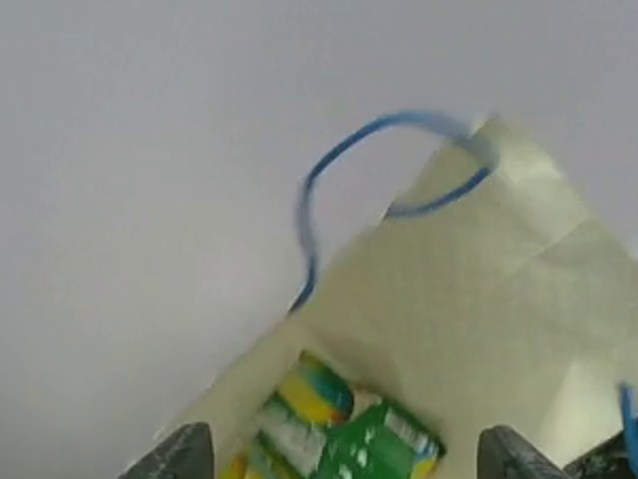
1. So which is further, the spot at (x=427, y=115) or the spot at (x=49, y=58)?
The spot at (x=427, y=115).
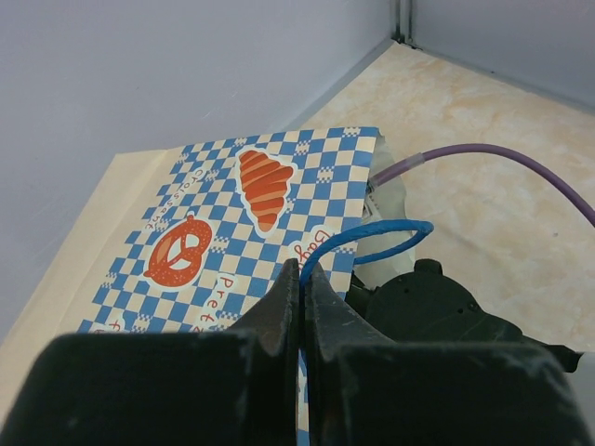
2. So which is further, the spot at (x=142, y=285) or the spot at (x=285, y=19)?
The spot at (x=285, y=19).
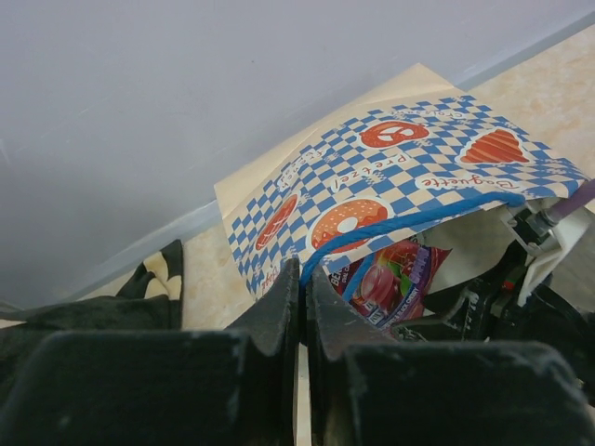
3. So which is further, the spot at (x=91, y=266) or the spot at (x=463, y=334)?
The spot at (x=91, y=266).
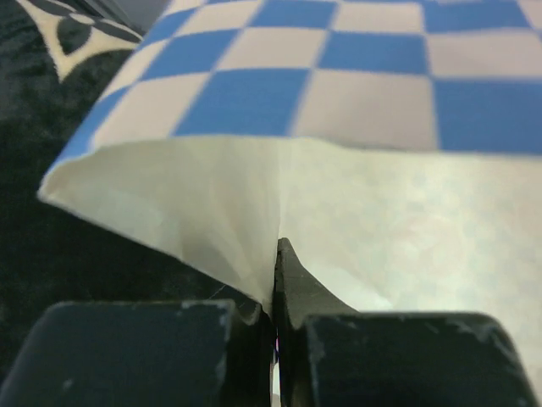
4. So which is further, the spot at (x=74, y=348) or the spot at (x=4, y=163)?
The spot at (x=4, y=163).
